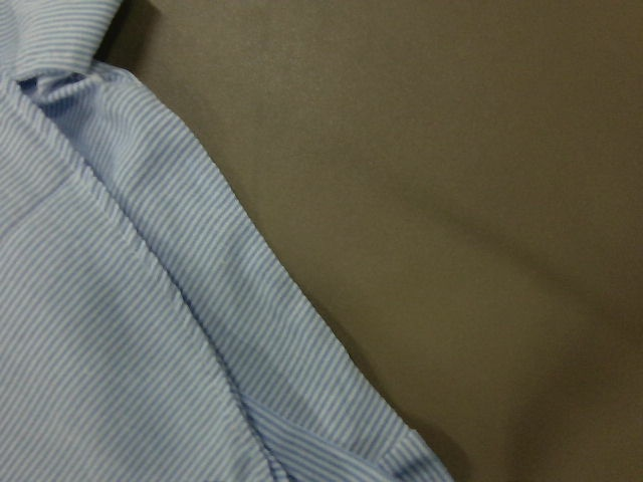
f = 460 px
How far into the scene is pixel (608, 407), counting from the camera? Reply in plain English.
The photo places pixel (608, 407) at a depth of 0.143 m.

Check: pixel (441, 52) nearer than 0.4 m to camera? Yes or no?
yes

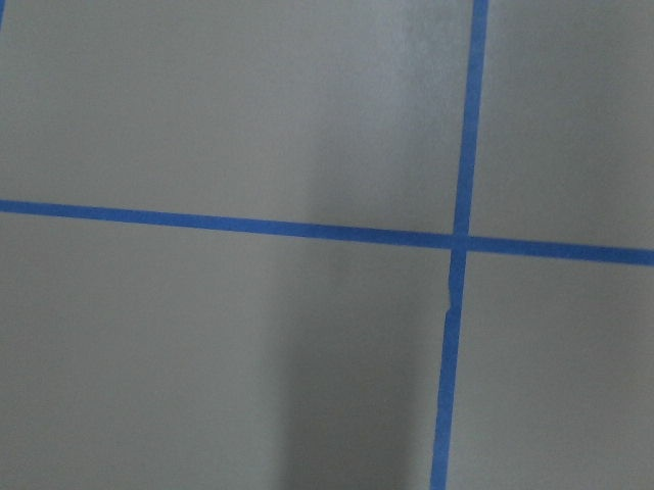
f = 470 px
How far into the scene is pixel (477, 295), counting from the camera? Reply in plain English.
The photo places pixel (477, 295) at a depth of 0.309 m.

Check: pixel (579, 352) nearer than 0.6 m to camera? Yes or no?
yes

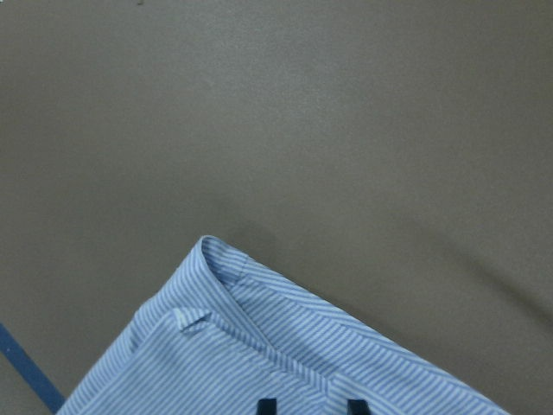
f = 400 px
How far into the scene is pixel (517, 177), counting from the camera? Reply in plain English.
The photo places pixel (517, 177) at a depth of 0.170 m.

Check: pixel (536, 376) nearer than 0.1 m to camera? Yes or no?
no

